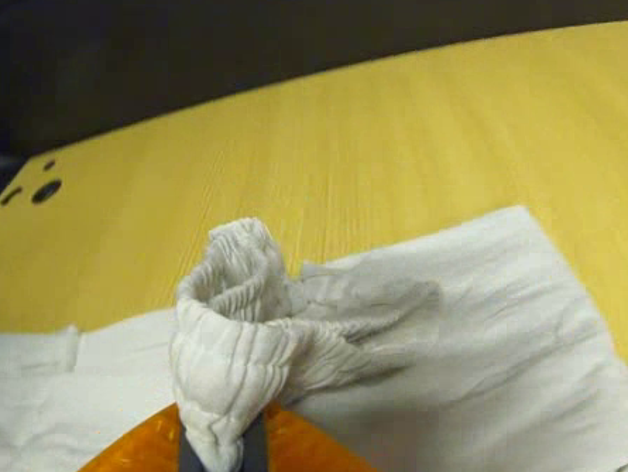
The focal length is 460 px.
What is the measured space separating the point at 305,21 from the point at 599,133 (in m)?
0.32

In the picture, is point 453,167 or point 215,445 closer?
point 215,445

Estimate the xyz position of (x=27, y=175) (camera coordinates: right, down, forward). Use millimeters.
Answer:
(-403, -94, 542)

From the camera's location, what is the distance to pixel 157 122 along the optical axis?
53.4 cm

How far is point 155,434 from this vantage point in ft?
0.33

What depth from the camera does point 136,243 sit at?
36.3 cm

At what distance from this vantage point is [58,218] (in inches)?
17.06

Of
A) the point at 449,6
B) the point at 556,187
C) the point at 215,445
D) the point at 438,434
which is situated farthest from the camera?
the point at 449,6

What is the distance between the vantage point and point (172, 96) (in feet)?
1.66

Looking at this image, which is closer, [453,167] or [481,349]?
[481,349]

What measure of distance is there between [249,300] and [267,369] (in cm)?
3.6

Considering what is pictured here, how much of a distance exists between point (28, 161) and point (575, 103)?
710 mm

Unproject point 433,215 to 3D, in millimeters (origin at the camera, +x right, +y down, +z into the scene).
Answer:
(81, -14, 294)

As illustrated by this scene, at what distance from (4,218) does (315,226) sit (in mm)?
416

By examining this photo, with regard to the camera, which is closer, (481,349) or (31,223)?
(481,349)

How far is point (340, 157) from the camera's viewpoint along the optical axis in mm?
376

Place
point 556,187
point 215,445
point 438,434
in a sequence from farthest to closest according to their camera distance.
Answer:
point 556,187 → point 438,434 → point 215,445

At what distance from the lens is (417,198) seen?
0.31 meters

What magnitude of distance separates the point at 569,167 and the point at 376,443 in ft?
0.82

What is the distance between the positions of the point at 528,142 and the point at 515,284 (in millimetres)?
178

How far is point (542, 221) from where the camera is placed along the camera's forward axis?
26.1 cm

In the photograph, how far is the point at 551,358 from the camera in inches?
6.57

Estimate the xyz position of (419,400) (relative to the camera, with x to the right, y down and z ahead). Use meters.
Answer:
(0.044, 0.072, 0.165)
